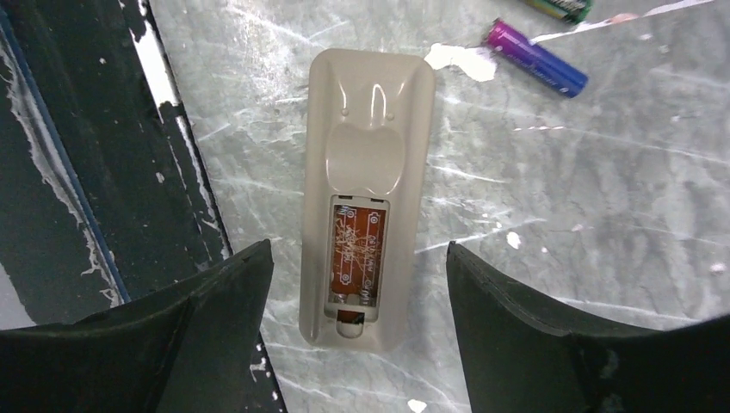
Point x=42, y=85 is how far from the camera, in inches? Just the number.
6.4
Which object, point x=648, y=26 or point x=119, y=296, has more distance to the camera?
point x=119, y=296
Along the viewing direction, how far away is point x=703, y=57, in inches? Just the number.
5.8
